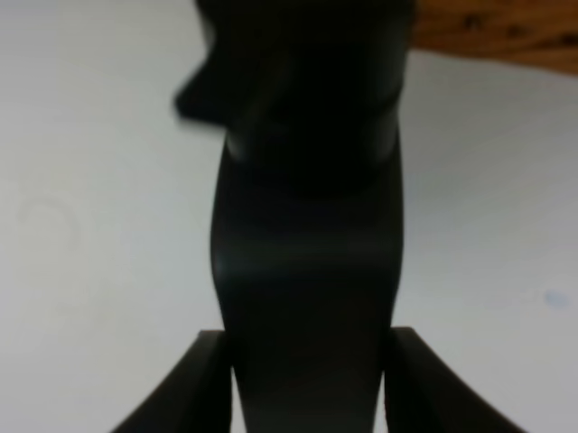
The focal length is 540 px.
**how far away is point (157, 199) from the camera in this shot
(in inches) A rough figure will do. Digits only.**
11

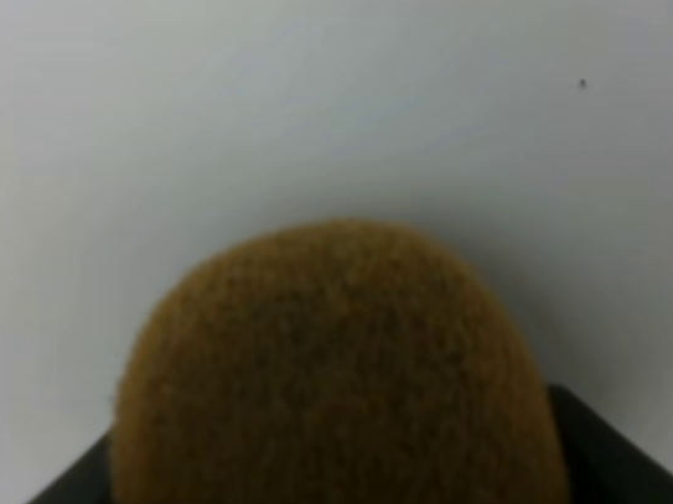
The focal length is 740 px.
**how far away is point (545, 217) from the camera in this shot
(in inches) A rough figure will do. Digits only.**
5

